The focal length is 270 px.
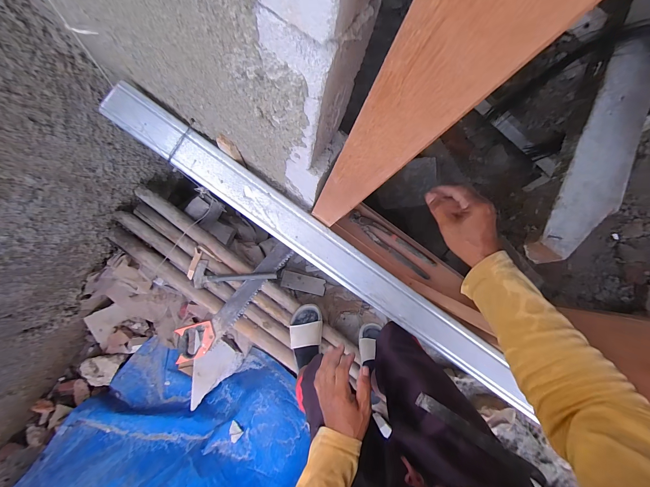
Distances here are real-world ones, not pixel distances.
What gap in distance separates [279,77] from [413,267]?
1.626ft

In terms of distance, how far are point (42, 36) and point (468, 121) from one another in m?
1.39

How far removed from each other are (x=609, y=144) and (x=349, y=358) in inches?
23.73

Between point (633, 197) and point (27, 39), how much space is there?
2175 mm

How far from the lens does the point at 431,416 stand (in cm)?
49.5

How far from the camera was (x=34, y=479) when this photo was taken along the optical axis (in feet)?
3.78

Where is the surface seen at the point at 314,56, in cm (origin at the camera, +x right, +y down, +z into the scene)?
(-0.7, -11.8, 17.2)

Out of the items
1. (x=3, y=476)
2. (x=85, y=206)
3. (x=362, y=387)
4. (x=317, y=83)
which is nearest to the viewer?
(x=317, y=83)

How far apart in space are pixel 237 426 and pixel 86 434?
2.235 feet

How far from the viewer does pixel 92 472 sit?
3.561ft

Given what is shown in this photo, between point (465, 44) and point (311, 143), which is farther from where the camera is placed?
point (311, 143)

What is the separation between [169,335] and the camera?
3.863 feet

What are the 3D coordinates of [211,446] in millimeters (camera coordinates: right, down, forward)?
(-437, 783, 1053)

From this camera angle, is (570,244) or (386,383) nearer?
(570,244)

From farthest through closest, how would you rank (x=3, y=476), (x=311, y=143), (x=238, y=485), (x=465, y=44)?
(x=3, y=476) > (x=238, y=485) > (x=311, y=143) > (x=465, y=44)

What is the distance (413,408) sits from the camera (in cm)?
51.7

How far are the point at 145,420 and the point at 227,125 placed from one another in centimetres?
132.7

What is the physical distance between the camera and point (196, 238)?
0.92 m

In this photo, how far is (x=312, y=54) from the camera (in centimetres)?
17.2

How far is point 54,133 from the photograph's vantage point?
0.58 meters

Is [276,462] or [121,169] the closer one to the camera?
[121,169]

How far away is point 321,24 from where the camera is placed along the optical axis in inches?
5.63

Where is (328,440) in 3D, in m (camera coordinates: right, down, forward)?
(0.005, 0.289, 0.400)
